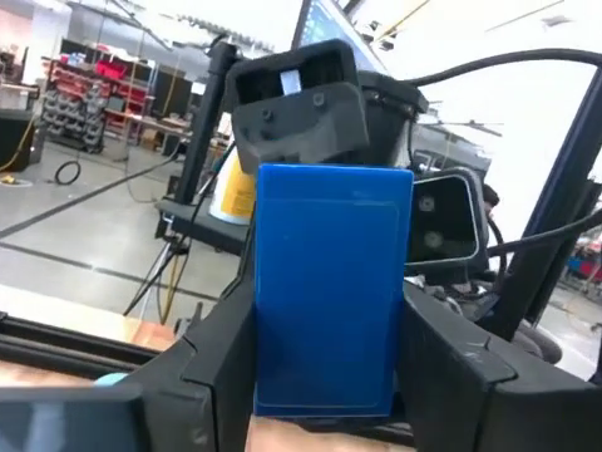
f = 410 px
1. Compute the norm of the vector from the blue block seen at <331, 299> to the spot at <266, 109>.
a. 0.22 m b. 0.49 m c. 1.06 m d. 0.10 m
d
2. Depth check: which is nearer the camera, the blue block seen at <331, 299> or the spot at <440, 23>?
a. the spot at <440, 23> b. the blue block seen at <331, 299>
b
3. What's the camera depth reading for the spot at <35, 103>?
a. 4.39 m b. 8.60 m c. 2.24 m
a
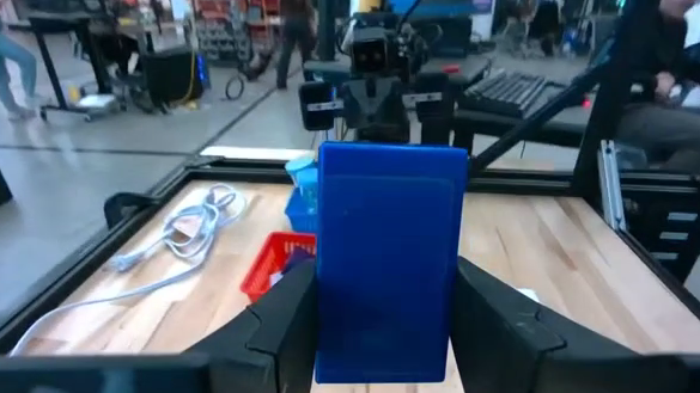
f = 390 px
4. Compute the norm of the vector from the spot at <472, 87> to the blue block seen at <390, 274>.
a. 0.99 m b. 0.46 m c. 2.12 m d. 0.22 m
a
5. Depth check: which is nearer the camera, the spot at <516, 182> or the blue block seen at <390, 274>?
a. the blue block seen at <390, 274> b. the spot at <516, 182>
a
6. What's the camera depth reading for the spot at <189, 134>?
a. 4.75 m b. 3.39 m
b
